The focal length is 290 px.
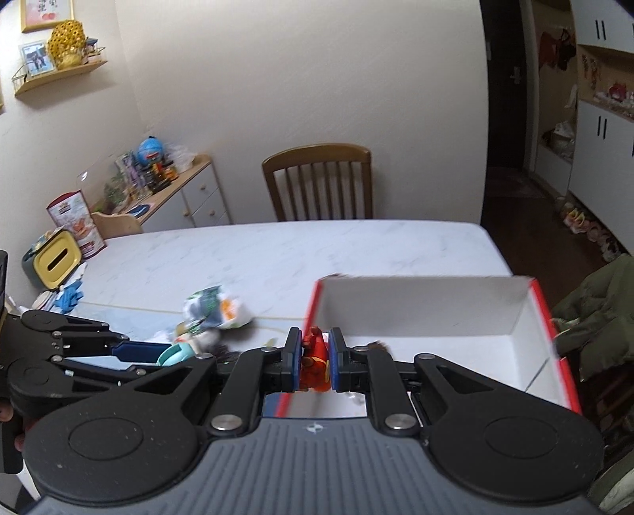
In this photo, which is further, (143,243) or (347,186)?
(347,186)

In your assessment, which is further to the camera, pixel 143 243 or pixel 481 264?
pixel 143 243

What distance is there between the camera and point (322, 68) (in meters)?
1.006

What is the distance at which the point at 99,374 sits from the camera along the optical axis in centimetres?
13.9

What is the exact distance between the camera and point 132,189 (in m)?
1.066

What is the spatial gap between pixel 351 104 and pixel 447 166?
1.635 ft

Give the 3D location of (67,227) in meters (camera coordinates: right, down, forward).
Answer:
(-0.795, -0.120, 0.709)

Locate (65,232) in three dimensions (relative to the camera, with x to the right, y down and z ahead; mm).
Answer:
(-777, -99, 681)

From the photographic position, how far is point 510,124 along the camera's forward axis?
219.1cm

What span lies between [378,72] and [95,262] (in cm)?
123.7

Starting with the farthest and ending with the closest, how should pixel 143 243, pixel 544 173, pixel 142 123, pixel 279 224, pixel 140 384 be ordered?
pixel 544 173, pixel 142 123, pixel 143 243, pixel 279 224, pixel 140 384

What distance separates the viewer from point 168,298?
0.556 meters

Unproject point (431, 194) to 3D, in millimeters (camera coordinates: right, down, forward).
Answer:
(547, -323, 1274)

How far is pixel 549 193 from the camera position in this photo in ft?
6.507

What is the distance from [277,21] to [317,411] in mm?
1293

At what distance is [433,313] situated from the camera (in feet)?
1.181

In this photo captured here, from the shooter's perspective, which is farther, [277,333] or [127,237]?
[127,237]

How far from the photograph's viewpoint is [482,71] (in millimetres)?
878

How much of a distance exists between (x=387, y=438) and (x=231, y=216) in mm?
1541

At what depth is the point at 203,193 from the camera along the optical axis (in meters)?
1.247

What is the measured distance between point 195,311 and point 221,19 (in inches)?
47.80

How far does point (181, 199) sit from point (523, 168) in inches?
121.87

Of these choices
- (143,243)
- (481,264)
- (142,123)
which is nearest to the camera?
(481,264)
